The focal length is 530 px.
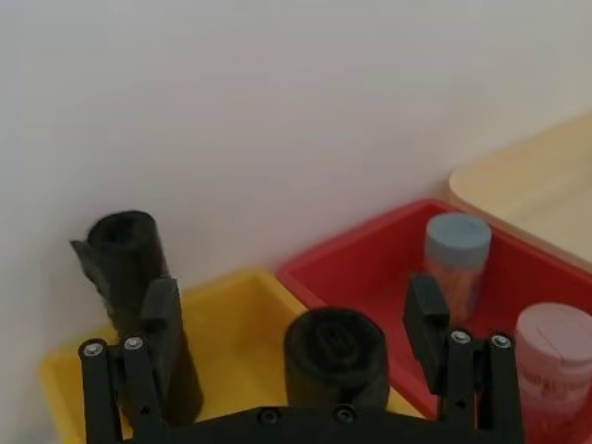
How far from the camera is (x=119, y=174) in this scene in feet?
1.074

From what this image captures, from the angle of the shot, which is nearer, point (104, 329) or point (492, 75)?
point (104, 329)

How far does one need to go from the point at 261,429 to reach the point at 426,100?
1.337 ft

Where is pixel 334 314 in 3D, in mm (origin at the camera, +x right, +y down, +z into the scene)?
(17, 41, 230)

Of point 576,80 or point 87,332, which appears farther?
point 576,80

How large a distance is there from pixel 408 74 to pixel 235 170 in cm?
17.6

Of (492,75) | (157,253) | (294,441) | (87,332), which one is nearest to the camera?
(294,441)

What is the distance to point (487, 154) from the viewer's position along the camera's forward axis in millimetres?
559

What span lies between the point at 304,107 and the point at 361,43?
6.6 centimetres

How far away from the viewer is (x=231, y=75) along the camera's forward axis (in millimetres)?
344

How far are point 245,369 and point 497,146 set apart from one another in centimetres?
35.3

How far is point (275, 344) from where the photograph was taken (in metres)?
0.422

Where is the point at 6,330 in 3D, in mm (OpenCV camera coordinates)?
(-192, 72, 336)

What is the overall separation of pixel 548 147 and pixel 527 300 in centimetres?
24.9

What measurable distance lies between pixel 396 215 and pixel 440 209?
0.041 metres

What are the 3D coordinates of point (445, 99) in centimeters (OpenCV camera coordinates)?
(13.6, -11.1, 48.7)

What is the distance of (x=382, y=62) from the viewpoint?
0.423 meters

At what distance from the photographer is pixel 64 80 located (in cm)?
28.4

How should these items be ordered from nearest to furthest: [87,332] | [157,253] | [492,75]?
[157,253] → [87,332] → [492,75]

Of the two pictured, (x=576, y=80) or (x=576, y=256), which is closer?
(x=576, y=256)

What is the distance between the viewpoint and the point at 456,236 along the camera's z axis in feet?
1.371

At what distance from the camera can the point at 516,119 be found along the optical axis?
1.855 feet

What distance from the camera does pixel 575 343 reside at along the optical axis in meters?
0.316
